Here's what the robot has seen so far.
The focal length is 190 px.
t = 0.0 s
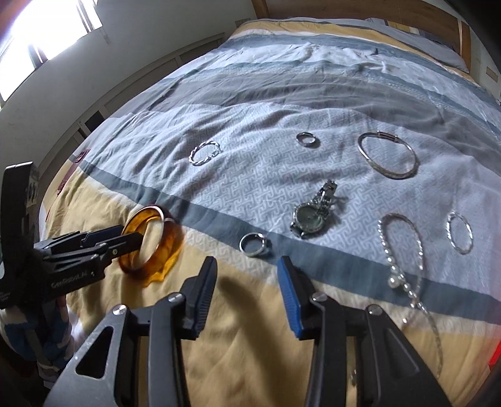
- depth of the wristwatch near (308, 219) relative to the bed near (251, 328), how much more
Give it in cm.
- 3.2 centimetres
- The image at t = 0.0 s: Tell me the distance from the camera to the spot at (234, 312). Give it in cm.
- 11.3 centimetres
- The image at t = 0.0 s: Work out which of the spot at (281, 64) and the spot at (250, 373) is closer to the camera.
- the spot at (250, 373)
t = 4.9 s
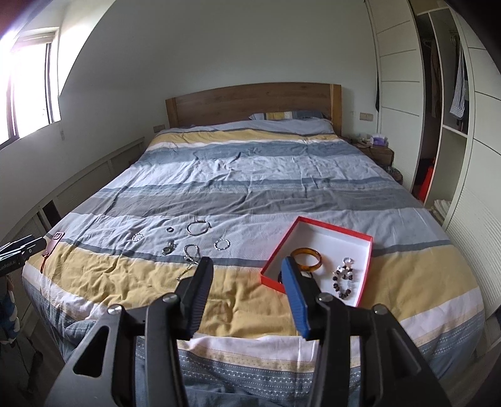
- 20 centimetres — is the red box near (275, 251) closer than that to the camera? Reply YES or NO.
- NO
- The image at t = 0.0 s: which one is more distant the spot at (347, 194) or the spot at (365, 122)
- the spot at (365, 122)
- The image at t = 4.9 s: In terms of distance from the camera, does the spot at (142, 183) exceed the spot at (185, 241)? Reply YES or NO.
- YES
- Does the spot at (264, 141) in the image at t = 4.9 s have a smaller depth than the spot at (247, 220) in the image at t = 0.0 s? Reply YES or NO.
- NO
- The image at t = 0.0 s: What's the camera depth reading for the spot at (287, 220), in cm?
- 14.1 centimetres
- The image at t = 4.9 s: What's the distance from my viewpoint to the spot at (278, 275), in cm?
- 39.7 centimetres
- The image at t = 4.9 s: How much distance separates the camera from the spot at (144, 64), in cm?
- 152.1 centimetres
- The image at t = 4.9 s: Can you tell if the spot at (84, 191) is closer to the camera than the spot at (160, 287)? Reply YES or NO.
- NO
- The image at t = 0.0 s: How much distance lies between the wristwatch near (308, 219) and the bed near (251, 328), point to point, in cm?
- 8.6 centimetres
